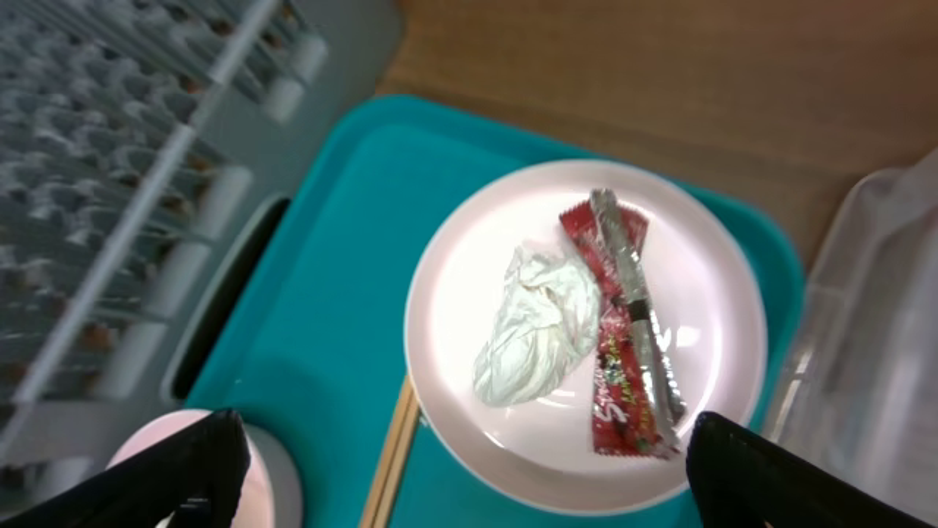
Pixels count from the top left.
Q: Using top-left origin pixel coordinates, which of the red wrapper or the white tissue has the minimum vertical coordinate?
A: the white tissue
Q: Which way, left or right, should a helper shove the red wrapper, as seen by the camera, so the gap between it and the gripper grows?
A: right
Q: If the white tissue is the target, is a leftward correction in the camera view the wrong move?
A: yes
